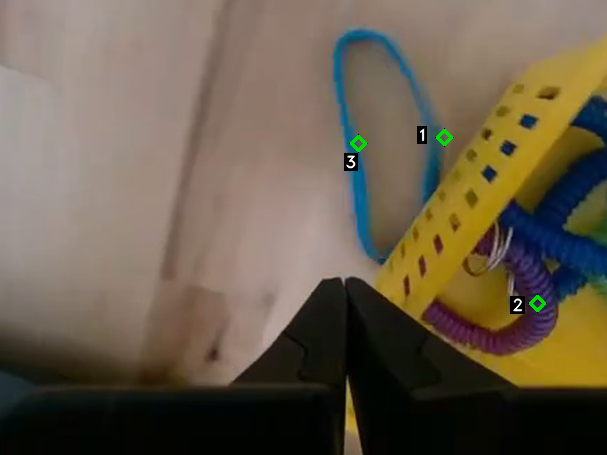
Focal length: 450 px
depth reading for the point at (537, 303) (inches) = 6
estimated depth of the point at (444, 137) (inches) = 6
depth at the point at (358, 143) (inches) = 6
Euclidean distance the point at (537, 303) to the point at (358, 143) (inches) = 3
